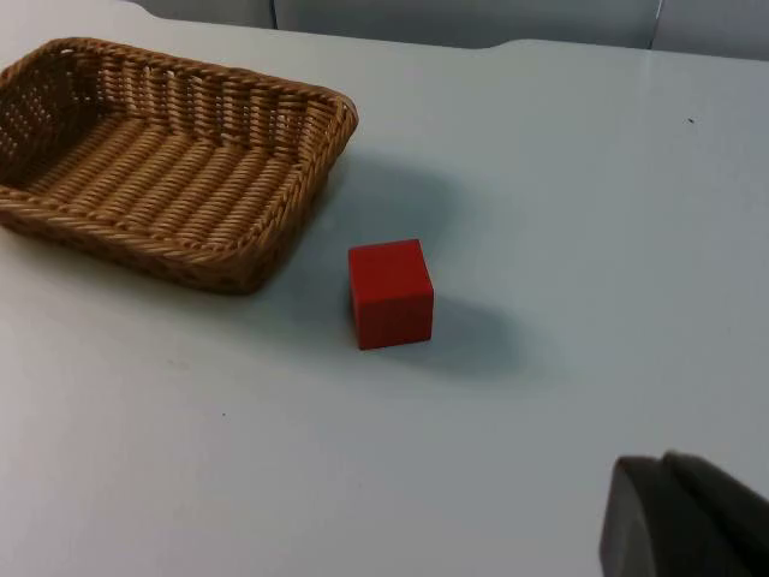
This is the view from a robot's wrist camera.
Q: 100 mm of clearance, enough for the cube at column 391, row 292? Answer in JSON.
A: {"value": true}
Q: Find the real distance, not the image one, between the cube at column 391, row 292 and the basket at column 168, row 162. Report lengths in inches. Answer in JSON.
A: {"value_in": 10.7}
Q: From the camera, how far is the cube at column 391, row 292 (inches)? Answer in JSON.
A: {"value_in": 18.0}
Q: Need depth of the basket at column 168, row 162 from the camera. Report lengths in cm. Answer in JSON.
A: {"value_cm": 62.1}
